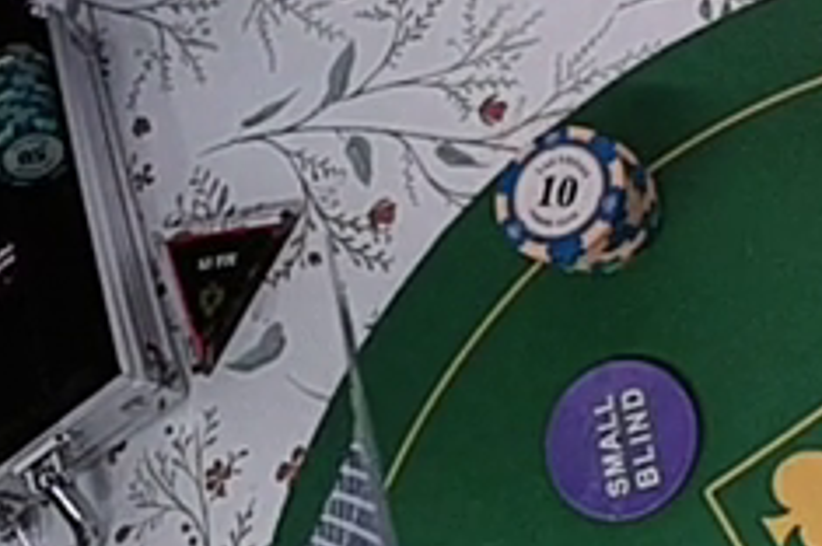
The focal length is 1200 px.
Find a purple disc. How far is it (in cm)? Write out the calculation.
Position in the image: (624, 425)
Edge pixels: (622, 362), (622, 519)
Span in pixels = 519 - 362 = 157 px
Actual span ≈ 4.6 cm
Distance from the camera = focal length · actual span / span in pixels = 1200 · 4.6 / 157 = 35.2 cm
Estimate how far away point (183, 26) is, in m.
0.510
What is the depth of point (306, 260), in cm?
42.9
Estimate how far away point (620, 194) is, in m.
0.329
